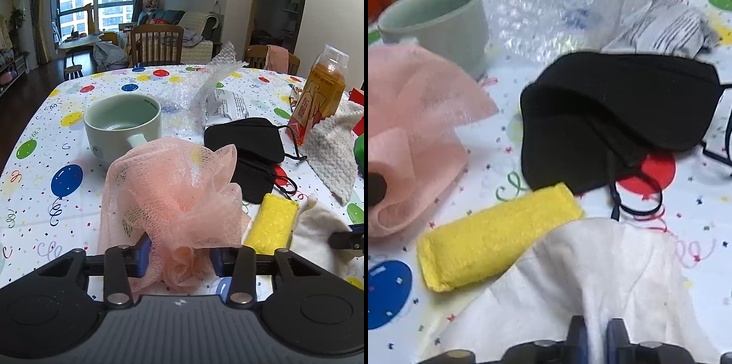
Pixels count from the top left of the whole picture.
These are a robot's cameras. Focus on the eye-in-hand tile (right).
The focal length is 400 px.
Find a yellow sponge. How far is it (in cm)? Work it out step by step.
Location: (496, 243)
Edge pixels: (421, 268), (581, 208)
Size in the image = sqrt((581 - 421)^2 + (268 - 208)^2) = 171 px
Physical size: about 8.9 cm
Depth = focal length * physical size / size in the image = 400 * 8.9 / 171 = 20.8 cm
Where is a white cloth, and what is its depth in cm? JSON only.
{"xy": [608, 275], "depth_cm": 15.1}
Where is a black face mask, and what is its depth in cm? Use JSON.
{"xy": [624, 109], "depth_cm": 24.7}
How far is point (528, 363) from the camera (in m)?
0.09
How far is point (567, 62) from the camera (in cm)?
26.6
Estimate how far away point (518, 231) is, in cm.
19.4
